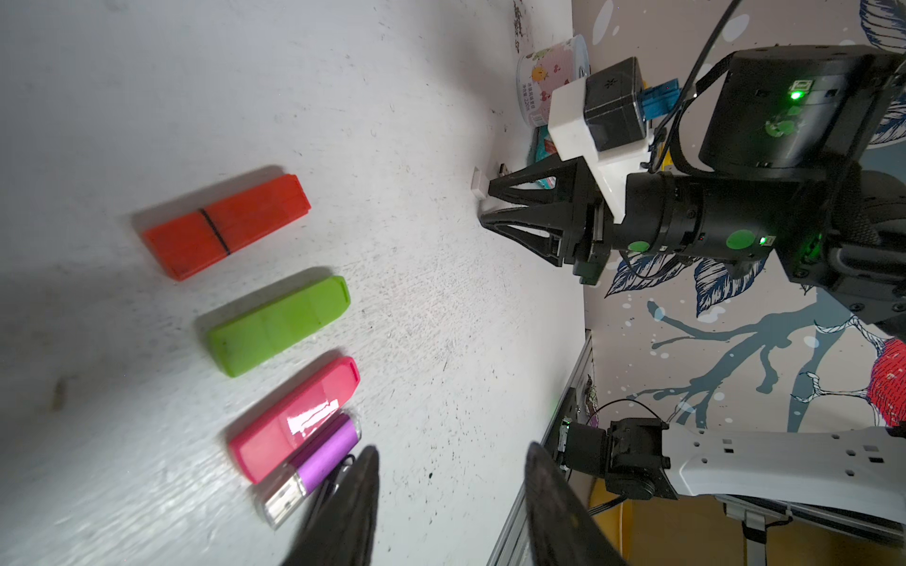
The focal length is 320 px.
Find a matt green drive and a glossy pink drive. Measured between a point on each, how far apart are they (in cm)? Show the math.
Matt green drive: at (279, 326), depth ≈ 12.7 cm
Glossy pink drive: at (297, 419), depth ≈ 13.4 cm
Offset across the image ≈ 3.8 cm
Depth offset = 13.4 − 12.7 = 0.7 cm
Straight-line distance = √(offset across the image² + depth offset²) = √(3.8² + 0.7²) = 3.9 cm
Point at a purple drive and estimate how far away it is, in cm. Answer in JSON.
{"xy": [326, 449], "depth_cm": 14.7}
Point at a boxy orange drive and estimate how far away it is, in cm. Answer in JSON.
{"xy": [226, 226], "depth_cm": 11.1}
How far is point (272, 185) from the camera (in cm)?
12.5
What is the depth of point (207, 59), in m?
0.112
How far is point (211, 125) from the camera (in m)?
0.113
